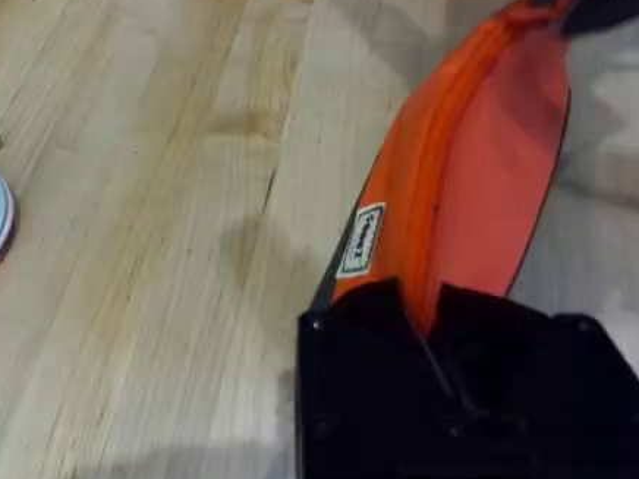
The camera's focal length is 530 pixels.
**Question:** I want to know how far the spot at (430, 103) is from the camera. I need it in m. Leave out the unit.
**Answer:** 0.215

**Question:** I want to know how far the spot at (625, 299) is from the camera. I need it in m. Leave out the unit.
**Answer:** 0.282

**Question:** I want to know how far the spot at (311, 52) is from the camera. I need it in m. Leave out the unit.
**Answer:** 0.352

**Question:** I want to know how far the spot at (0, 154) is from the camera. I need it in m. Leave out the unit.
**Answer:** 0.304

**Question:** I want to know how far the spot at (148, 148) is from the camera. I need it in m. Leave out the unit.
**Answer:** 0.311

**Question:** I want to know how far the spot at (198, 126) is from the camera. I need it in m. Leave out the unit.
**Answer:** 0.320

